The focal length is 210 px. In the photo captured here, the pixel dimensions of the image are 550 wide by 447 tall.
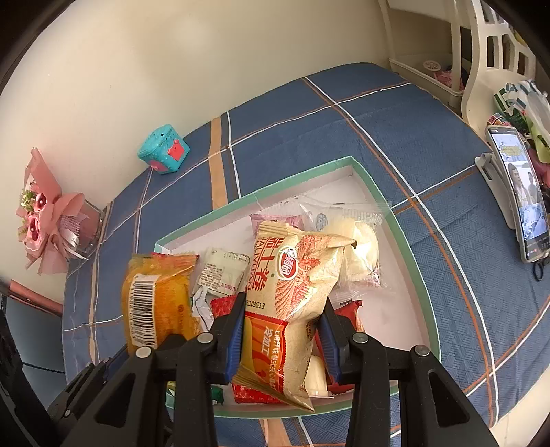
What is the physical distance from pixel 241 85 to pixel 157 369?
0.51 m

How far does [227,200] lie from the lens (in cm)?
29.3

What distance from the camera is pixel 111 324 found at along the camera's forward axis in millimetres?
298

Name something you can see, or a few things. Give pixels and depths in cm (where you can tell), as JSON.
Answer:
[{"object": "pale bun", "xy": [361, 240], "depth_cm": 15.5}, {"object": "stand", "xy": [497, 188]}, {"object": "tray", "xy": [402, 248], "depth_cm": 16.5}, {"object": "orange packet", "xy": [154, 295], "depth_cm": 11.4}]

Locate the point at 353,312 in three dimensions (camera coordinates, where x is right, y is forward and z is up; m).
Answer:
(0.060, 0.157, -0.056)

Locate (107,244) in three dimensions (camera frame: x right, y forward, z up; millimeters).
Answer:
(-434, 407, -6)

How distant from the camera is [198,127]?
43.6cm

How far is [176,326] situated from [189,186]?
28.1cm

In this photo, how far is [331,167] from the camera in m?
0.22

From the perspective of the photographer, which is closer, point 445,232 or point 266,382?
point 266,382

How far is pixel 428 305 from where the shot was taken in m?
0.13

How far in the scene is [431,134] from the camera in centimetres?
21.4

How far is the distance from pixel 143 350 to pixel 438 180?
0.30 meters

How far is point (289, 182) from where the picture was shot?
235 millimetres

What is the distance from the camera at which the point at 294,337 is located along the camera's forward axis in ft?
0.29

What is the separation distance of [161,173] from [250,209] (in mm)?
293

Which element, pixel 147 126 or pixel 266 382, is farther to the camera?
pixel 147 126

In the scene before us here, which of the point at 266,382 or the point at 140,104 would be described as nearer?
the point at 266,382
